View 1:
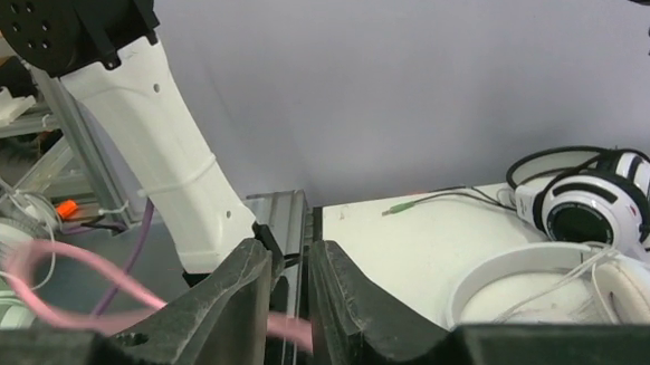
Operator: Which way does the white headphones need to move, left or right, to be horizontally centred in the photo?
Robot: left
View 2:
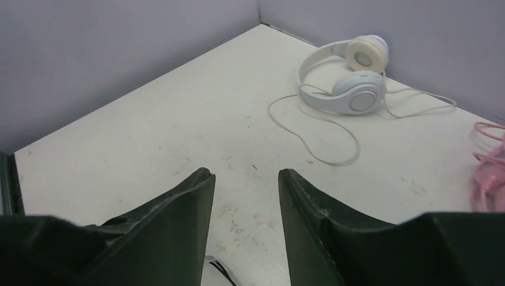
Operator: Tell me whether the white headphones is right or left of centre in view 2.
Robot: right
